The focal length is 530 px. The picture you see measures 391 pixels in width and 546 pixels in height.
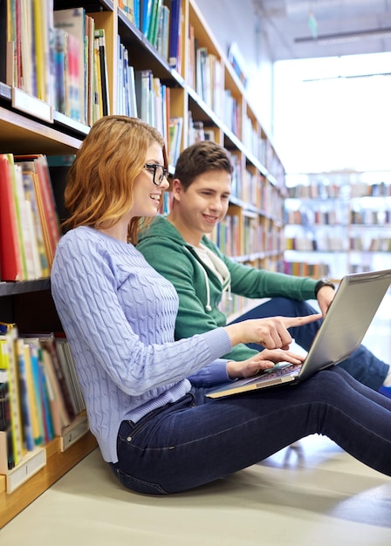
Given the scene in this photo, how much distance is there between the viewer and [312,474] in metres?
1.33

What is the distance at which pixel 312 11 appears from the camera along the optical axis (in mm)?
6492

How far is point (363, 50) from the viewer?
292 inches

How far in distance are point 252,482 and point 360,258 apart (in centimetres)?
659

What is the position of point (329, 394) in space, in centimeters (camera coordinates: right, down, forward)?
(27, 25, 108)

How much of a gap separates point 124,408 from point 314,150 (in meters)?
7.14

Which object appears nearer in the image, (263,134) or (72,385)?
(72,385)

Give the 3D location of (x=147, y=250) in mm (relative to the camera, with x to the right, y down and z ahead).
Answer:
(-134, -62, 1478)

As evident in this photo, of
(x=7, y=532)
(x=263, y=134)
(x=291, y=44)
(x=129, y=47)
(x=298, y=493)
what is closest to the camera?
(x=7, y=532)

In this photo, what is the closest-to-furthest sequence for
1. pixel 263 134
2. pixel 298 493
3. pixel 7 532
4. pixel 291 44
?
pixel 7 532
pixel 298 493
pixel 263 134
pixel 291 44

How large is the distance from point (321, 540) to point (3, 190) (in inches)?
35.8

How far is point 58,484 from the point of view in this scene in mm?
1236

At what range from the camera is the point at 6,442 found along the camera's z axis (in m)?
1.03

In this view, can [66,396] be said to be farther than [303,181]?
No

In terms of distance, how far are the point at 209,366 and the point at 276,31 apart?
6.75 meters

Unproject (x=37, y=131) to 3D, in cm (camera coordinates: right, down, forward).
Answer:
(-33, -30, 113)

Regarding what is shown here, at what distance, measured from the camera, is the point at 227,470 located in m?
1.10

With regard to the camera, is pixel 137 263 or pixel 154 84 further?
pixel 154 84

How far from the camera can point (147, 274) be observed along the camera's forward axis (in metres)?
1.22

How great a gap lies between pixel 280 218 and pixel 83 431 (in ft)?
19.3

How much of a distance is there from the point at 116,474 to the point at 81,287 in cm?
45

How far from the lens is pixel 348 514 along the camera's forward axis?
111cm

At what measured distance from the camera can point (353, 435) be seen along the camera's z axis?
1063mm
